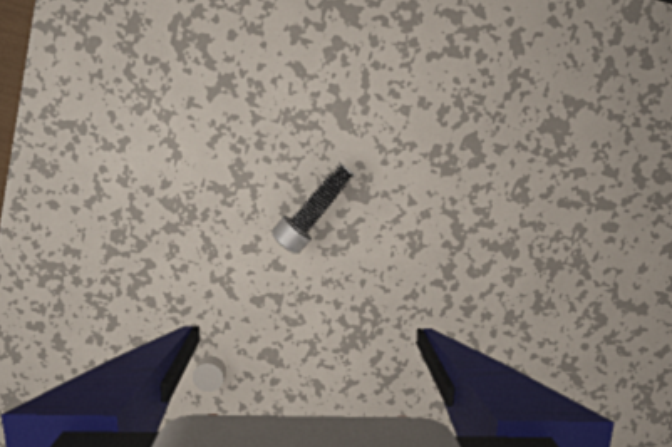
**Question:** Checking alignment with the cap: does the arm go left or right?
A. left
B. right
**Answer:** A

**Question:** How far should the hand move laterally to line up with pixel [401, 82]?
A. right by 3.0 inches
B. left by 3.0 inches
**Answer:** A

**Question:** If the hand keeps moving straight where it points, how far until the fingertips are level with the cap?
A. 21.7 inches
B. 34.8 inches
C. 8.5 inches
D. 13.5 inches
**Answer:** C

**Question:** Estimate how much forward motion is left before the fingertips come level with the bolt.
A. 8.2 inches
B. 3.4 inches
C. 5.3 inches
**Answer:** A

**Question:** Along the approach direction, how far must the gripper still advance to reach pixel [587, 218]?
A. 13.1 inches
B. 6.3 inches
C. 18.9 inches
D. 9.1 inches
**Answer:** D

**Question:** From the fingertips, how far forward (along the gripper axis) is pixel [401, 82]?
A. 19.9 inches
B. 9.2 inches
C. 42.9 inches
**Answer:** B

